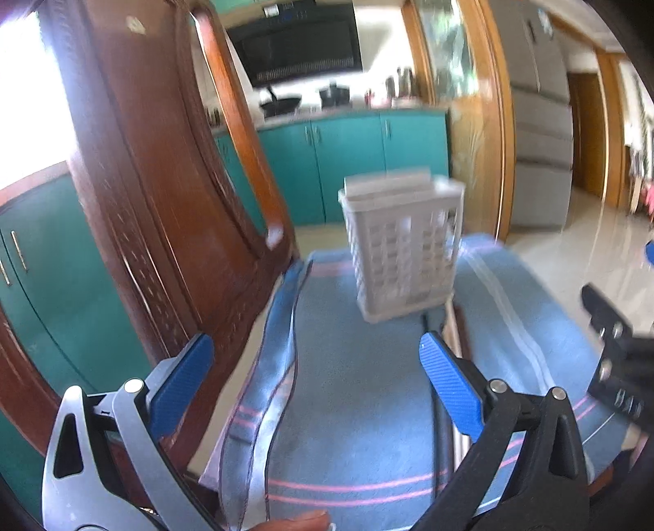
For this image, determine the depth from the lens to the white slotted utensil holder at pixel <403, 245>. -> 255 millimetres.
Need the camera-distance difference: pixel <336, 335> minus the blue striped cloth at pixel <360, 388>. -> 67 millimetres.
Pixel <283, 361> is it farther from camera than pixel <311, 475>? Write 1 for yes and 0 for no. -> 1
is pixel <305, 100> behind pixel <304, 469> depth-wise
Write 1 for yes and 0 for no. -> 1
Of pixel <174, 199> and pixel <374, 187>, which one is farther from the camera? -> Pixel <374, 187>.
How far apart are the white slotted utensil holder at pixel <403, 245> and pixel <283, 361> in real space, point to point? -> 178 millimetres.
